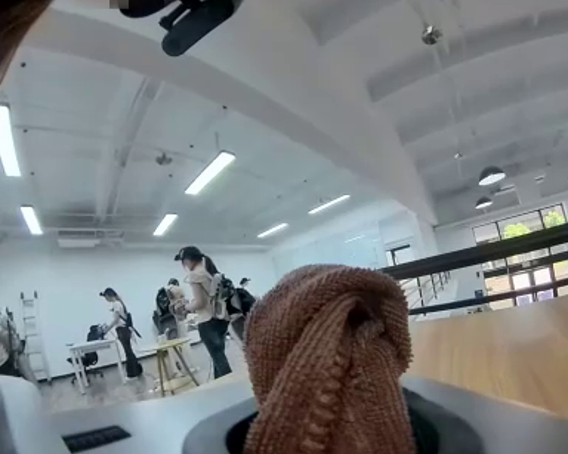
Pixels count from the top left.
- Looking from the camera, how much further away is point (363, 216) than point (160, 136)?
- 2.72 m.
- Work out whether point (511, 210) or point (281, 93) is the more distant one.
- Point (511, 210).
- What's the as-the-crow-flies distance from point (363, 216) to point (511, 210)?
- 4.68 m.
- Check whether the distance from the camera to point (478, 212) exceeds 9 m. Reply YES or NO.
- NO.
